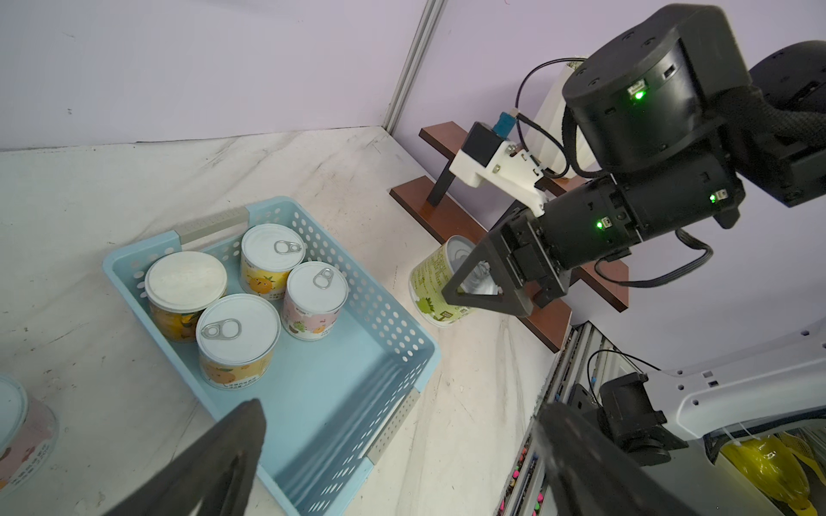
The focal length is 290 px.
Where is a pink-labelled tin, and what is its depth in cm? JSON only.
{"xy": [316, 284], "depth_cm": 36.6}
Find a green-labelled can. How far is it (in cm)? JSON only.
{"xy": [431, 274], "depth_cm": 29.9}
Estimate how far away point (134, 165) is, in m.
0.429
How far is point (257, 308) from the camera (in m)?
0.316
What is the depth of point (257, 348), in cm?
29.2
